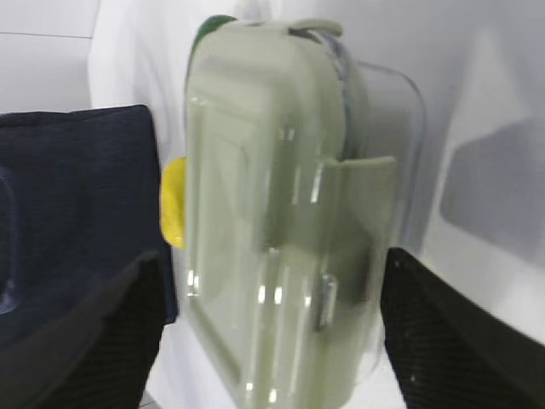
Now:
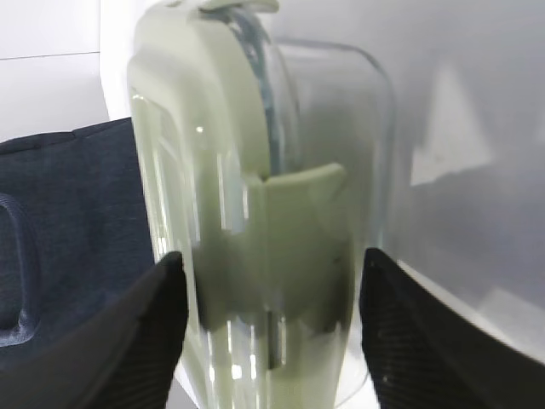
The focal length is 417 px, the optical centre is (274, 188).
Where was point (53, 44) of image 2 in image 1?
[47, 24]
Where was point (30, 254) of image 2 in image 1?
[23, 226]
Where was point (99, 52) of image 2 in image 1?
[91, 38]
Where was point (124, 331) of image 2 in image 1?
on the gripper
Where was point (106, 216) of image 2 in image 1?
[96, 198]
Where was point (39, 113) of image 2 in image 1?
[21, 90]
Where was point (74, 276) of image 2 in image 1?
[59, 253]
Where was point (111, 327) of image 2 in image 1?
on the gripper
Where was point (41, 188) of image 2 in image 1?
[35, 164]
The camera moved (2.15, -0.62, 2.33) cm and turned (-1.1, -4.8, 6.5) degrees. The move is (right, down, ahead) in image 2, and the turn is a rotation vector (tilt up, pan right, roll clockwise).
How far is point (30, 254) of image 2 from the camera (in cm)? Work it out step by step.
Match in image 1: (23, 226)
Lens distortion: small
Corrected for the turn = (23, 226) rotated by (1.1, 4.8, -6.5) degrees = (74, 241)
Shift in x = 74 - 30 = 44 px
Pixels from centre = 74 - 274 = -200 px
Depth = (focal length * move right - pixels from centre * move ahead) / shift = (417 * 2.15 - (-200) * 2.33) / 44 = (896.55 - (-466)) / 44 = 1362.55 / 44 = 31.0 cm
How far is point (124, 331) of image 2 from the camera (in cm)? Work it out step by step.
Match in image 1: it moves with the camera, so can't triangulate
Estimated depth ~ 7.9 cm
